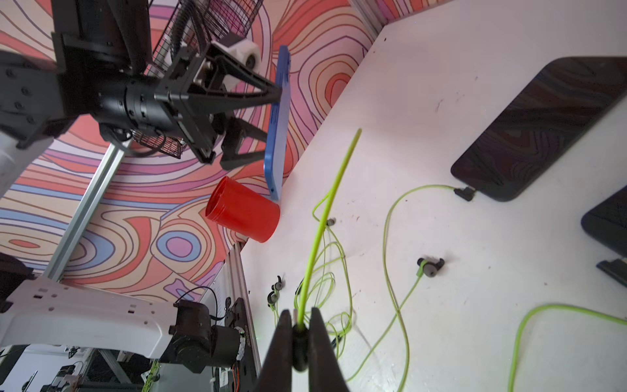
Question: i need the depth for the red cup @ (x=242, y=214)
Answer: Approximately 51.4 centimetres

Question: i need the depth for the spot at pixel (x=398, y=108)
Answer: Approximately 40.3 centimetres

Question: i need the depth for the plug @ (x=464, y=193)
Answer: Approximately 25.1 centimetres

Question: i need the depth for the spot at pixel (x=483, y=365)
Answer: Approximately 18.6 centimetres

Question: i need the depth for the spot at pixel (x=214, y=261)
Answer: Approximately 70.1 centimetres

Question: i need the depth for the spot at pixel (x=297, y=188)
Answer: Approximately 56.4 centimetres

